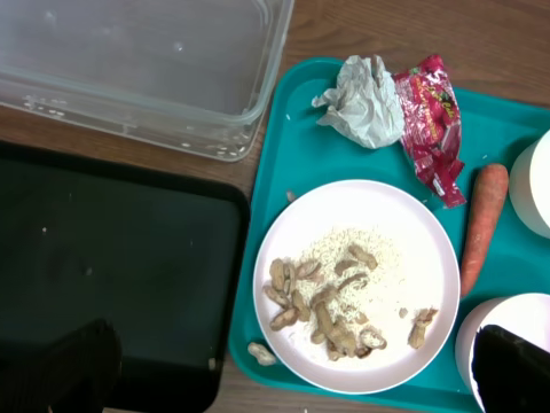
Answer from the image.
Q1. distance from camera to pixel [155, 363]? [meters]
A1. 0.325

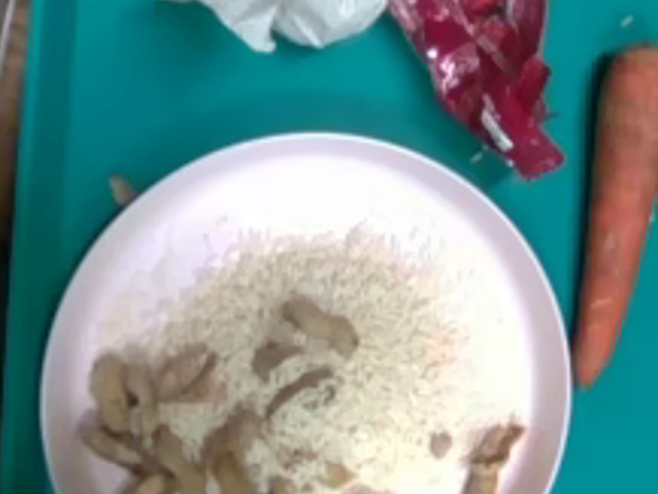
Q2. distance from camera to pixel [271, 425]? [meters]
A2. 0.355

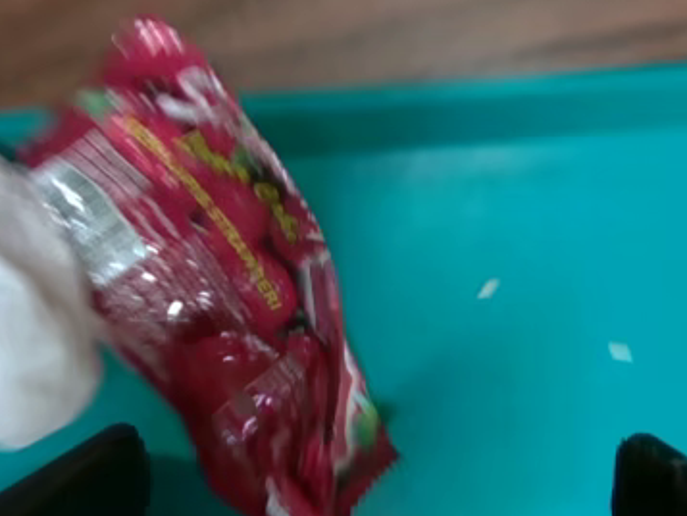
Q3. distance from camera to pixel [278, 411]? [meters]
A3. 0.157

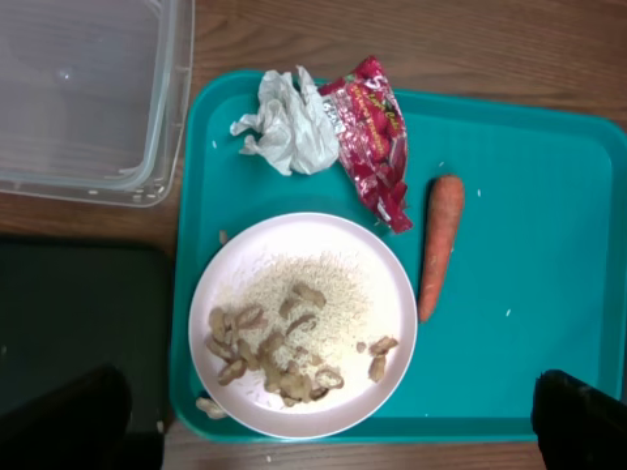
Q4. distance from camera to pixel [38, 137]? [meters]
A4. 0.343

